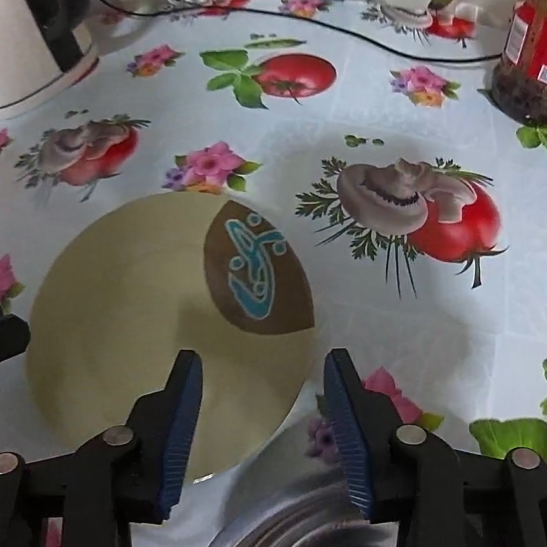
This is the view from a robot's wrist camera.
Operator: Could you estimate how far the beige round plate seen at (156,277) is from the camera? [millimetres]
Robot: 195
